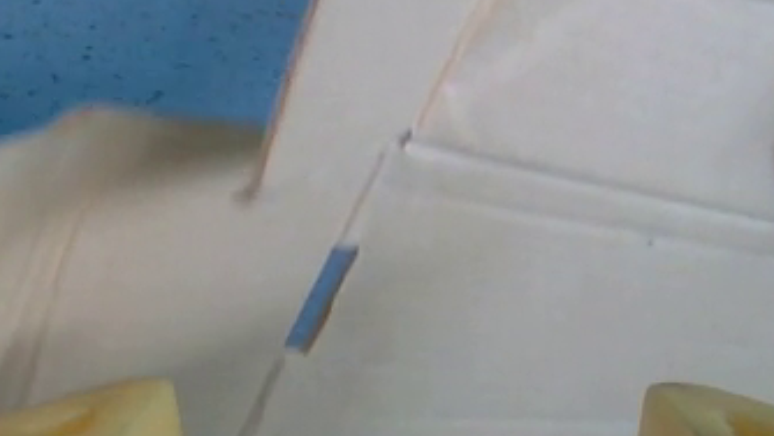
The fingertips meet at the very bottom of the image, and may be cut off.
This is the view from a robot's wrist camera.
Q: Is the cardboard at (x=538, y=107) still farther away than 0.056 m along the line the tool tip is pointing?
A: No.
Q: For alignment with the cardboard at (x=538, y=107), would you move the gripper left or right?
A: Right.
